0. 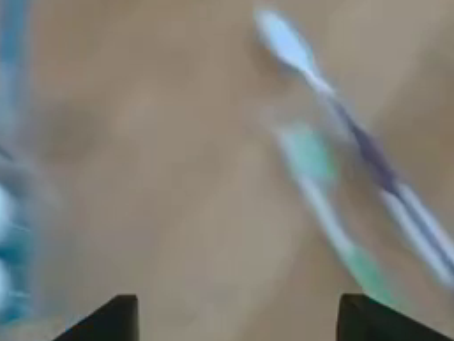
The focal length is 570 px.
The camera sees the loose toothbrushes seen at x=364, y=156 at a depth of 0.282 m.
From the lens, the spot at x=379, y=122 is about 0.297 m away.
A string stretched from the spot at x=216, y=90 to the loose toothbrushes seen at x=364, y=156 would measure 0.079 m.
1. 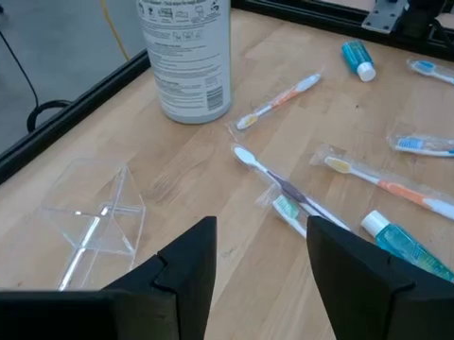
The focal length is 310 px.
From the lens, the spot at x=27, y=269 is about 0.308 m away.
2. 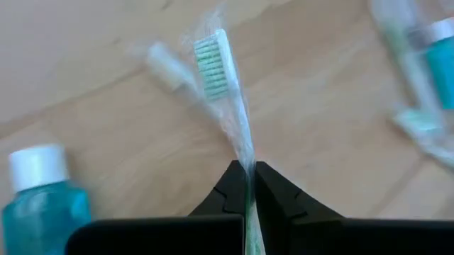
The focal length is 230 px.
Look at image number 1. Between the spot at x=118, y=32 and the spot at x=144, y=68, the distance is 2.103 m.
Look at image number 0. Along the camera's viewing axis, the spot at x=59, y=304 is 0.254 m out.
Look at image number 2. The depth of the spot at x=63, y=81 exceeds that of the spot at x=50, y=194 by 0.025 m.
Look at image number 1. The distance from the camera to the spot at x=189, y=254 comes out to 0.075 m.
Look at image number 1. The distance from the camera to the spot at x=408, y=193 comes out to 0.343 m.
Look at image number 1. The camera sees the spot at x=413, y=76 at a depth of 0.482 m.
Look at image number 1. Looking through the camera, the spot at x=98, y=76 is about 1.986 m away.
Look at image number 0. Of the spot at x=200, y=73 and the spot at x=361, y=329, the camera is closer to the spot at x=361, y=329.
